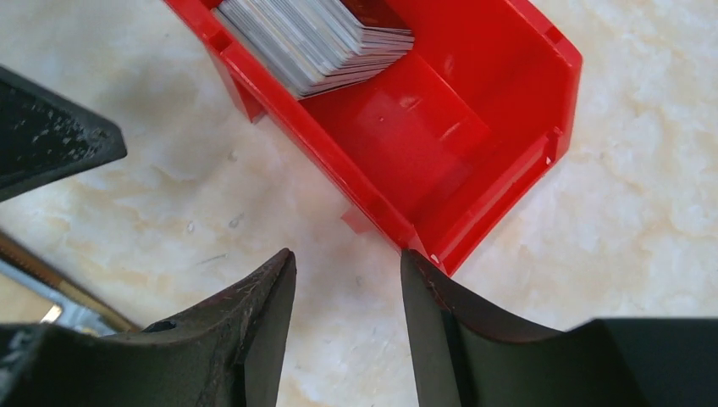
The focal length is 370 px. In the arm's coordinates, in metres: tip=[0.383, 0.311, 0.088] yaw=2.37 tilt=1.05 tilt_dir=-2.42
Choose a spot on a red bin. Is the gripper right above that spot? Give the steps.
Red bin: pixel (434, 140)
Where the gripper would land: (335, 260)
Error right in the image ≈ 0.061 m
Error up in the image ≈ 0.075 m
Image right, in the arm's axes = (cos(yaw), sin(yaw)) = (cos(2.37), sin(2.37)) = (-0.717, 0.697)
Image up, in the arm's axes = (-sin(yaw), cos(yaw)) = (-0.697, -0.717)
Move = error right × image right + error up × image up = 0.061 × (-0.717, 0.697) + 0.075 × (-0.697, -0.717) = (-0.096, -0.011) m
New position = tip + move = (0.383, 0.311) + (-0.096, -0.011) = (0.287, 0.300) m
Length of the move = √((-0.096)² + (-0.011)²) = 0.097 m
Lined up (within 0.02 m)? 0.097 ≥ 0.02, so no
